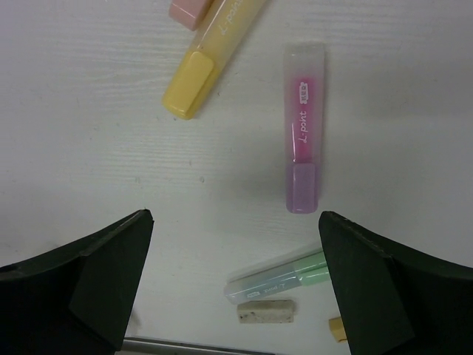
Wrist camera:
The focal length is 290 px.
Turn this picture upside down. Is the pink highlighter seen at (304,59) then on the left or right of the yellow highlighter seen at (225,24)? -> Left
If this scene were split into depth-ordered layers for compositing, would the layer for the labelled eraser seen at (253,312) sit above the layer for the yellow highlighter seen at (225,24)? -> No
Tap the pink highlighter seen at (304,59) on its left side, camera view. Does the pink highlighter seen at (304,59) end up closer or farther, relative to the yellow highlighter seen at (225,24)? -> Farther
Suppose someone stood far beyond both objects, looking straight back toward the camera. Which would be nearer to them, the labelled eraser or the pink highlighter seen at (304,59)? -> The labelled eraser
